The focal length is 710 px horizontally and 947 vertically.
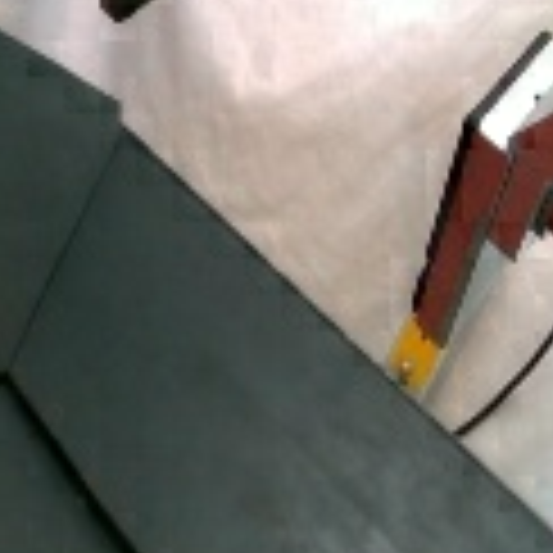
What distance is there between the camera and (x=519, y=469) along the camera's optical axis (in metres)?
0.572

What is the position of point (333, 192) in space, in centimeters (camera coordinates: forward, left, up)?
(64.9, -5.0, 5.7)

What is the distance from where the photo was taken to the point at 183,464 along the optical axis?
477mm

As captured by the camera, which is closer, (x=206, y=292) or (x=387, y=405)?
(x=387, y=405)

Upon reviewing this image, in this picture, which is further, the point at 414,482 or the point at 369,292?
the point at 369,292

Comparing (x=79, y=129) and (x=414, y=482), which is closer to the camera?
(x=414, y=482)

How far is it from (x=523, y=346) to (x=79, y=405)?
350 mm

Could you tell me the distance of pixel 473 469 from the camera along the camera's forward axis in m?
0.490

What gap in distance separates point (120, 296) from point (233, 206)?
168mm

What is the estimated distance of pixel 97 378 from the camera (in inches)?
20.03

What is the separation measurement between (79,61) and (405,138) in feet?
1.384

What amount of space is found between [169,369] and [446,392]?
0.789 feet

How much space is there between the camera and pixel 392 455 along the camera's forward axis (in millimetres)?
492

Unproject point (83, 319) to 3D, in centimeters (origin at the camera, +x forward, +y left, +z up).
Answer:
(53.6, 14.8, -2.5)

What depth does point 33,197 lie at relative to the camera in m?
0.549

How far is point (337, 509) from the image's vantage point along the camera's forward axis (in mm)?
467

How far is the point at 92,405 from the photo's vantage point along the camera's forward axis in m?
0.496

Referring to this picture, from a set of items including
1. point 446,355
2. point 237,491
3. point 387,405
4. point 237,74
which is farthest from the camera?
point 237,74

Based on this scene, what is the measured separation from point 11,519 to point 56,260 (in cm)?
19.7

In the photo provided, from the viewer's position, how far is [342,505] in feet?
1.537

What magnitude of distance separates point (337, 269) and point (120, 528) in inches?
11.01

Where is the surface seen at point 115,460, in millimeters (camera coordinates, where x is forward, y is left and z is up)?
(475, 109, -93)

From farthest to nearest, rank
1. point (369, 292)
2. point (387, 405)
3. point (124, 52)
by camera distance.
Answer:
point (124, 52) > point (369, 292) > point (387, 405)
